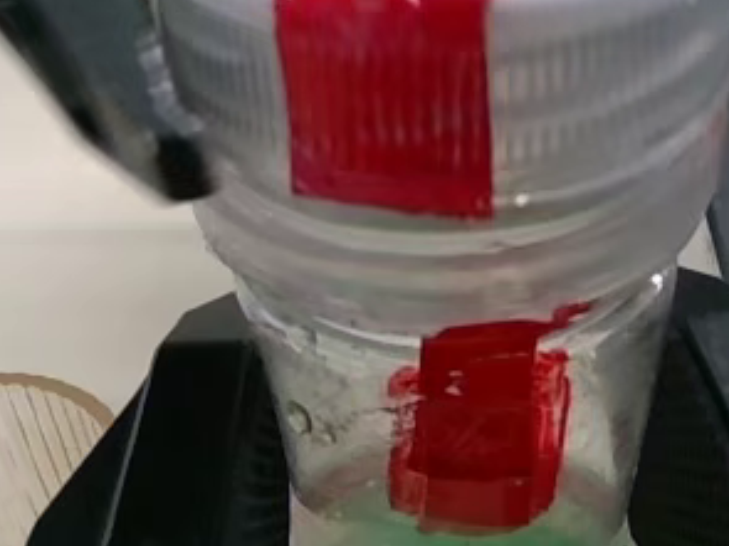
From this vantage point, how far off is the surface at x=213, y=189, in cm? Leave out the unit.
6.0
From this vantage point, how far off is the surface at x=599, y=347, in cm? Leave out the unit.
6.5
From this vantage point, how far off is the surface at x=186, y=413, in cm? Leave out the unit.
6.6
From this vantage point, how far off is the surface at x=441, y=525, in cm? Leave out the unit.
7.6
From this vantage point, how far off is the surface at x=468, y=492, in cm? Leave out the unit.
7.3
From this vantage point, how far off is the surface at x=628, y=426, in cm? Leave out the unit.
7.1
